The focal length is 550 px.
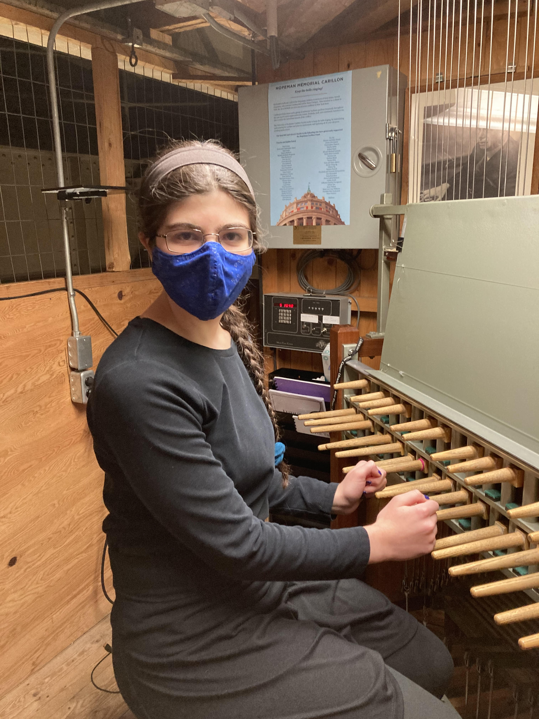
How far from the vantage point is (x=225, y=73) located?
7.37ft

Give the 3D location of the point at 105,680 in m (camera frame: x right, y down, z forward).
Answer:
(-0.50, 0.97, 1.66)

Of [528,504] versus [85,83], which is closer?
[528,504]

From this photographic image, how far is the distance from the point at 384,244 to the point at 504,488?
86 cm

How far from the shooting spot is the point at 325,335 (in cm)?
213

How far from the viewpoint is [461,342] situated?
111 centimetres

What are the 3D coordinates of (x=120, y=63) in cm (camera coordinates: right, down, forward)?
(-50, -99, 183)

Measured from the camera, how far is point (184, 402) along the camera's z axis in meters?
0.80

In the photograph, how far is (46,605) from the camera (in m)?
1.72

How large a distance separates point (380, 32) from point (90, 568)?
2.10 meters

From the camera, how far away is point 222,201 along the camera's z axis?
88cm

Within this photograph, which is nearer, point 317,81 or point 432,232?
point 432,232

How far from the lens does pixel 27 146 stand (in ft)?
5.17

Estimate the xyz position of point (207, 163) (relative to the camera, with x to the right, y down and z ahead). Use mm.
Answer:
(-101, -318, 887)

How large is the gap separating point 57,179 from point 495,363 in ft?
4.46

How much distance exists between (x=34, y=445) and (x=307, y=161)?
4.23ft

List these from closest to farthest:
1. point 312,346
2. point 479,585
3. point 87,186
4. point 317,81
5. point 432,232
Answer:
point 479,585 → point 432,232 → point 87,186 → point 317,81 → point 312,346

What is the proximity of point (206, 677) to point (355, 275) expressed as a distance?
5.24 ft

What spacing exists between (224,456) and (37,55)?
1362mm

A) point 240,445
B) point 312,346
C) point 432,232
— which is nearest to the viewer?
point 240,445

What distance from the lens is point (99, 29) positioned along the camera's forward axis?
168 cm

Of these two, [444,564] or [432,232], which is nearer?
[432,232]

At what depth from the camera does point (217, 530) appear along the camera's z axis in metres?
0.79
